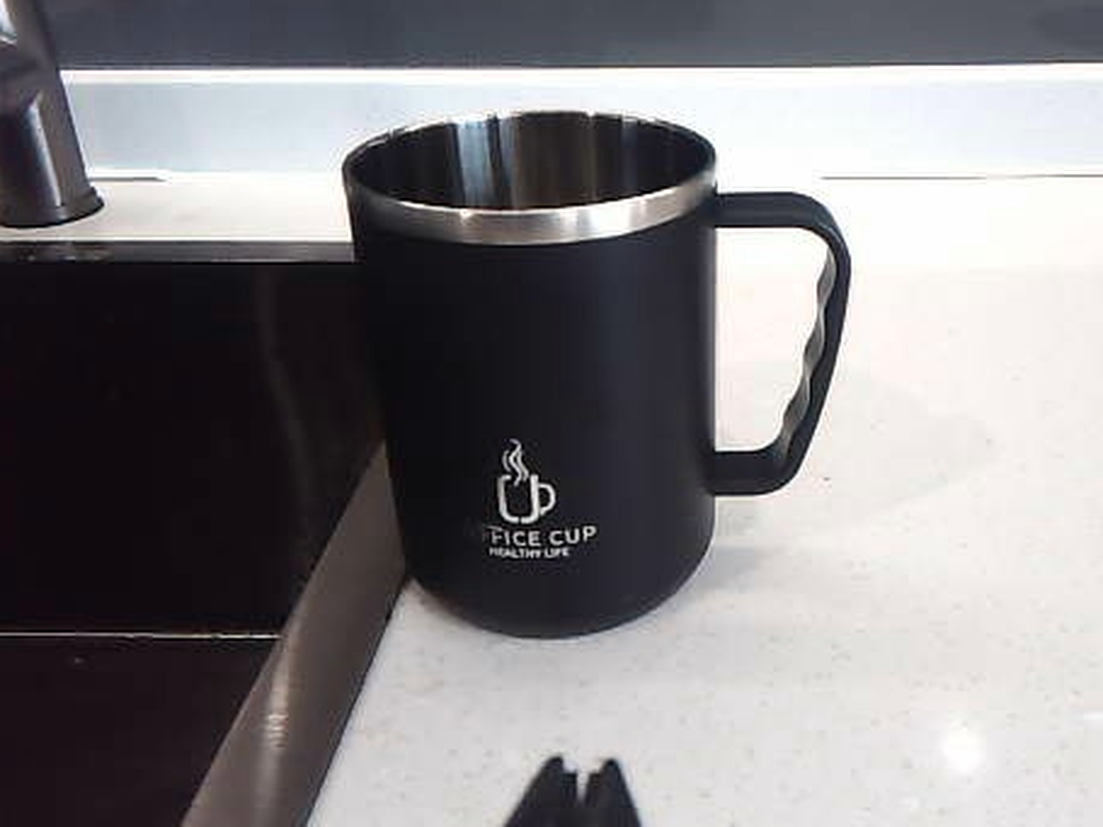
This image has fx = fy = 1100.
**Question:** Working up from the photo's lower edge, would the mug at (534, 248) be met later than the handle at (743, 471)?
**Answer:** yes

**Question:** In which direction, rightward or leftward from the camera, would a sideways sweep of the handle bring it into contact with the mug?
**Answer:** leftward

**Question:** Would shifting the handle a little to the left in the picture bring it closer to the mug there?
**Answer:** yes

